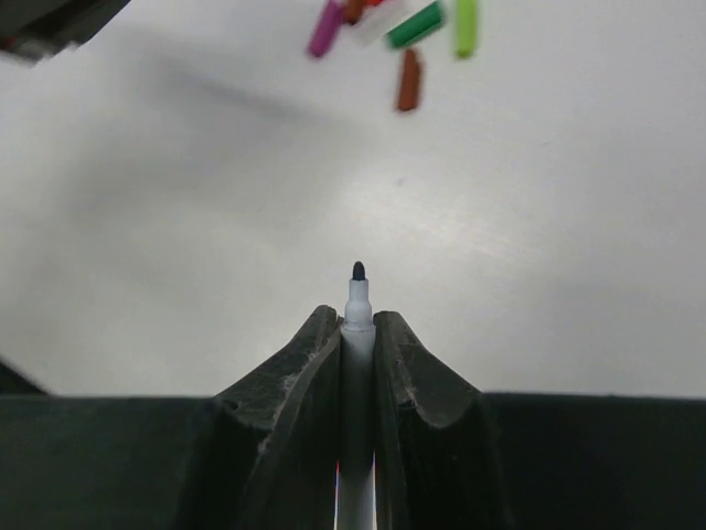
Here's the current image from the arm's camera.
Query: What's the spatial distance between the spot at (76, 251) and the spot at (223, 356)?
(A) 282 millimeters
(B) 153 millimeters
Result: (B) 153 millimeters
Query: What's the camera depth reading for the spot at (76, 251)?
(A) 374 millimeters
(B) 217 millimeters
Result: (A) 374 millimeters
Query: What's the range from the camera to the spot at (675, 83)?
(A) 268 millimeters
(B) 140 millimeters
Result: (A) 268 millimeters
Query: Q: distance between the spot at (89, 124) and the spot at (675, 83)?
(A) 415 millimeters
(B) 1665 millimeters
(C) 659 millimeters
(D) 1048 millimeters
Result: (A) 415 millimeters
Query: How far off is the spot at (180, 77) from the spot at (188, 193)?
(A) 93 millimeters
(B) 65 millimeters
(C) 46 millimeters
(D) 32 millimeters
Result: (A) 93 millimeters
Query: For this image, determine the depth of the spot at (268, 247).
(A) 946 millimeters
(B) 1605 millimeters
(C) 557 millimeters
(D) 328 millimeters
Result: (D) 328 millimeters
